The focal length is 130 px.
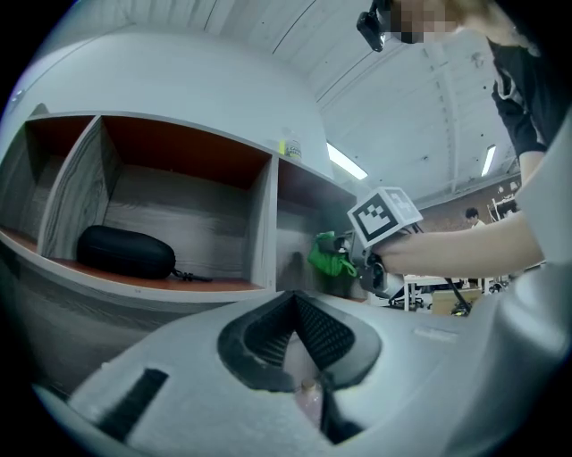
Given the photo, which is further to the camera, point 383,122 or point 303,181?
point 383,122

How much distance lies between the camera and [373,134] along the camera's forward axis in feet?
4.992

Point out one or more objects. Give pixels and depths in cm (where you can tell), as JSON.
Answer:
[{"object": "black case", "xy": [124, 252]}, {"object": "green cloth", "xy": [331, 257], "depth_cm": 27.9}]

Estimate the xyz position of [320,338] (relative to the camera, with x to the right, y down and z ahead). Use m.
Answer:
(0.021, 0.075, 0.073)

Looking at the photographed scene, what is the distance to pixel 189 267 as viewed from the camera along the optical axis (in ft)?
0.690

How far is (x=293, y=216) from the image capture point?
1.227 ft

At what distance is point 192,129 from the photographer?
143 mm

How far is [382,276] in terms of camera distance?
0.586ft

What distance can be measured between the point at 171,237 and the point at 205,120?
12.58 inches

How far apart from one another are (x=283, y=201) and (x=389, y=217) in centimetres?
26.6

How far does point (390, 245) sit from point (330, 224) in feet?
0.810

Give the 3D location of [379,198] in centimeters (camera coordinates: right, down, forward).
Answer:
(12.3, -3.8, 16.0)

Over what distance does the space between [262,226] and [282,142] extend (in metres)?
0.282

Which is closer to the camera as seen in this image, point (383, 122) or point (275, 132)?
point (275, 132)

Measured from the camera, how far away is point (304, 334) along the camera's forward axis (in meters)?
0.089

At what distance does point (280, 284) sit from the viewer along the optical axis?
304 mm

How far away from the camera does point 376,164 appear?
6.960 feet
